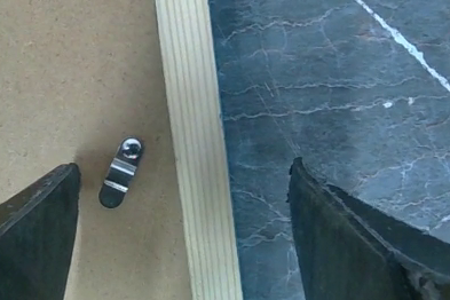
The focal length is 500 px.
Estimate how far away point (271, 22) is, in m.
0.15
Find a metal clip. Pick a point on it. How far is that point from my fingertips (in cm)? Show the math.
Where the fingertips would meet: at (183, 174), depth: about 15.0 cm
Metal clip: at (121, 171), depth: about 15.4 cm
Forward = object depth - fingertip depth = 15.4 - 15.0 = 0.4 cm
Right of the fingertips: about -1.9 cm
Down from the fingertips: about 0.0 cm
Straight-line distance = sqrt(forward^2 + right^2 + down^2) = sqrt(0.4^2 + (-1.9)^2 + 0.0^2) = 1.9 cm
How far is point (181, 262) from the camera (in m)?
0.16
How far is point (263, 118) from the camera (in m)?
0.16
